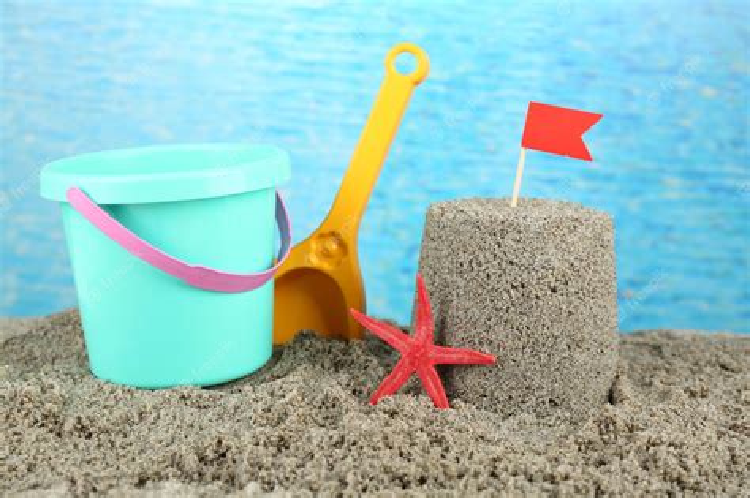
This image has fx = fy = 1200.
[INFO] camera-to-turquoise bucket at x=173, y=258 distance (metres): 0.56
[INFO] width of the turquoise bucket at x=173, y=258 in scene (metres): 0.12
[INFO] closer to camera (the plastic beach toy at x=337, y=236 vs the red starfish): red starfish
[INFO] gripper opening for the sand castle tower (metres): 0.09
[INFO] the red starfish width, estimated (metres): 0.07
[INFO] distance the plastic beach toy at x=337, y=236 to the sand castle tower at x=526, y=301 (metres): 0.15
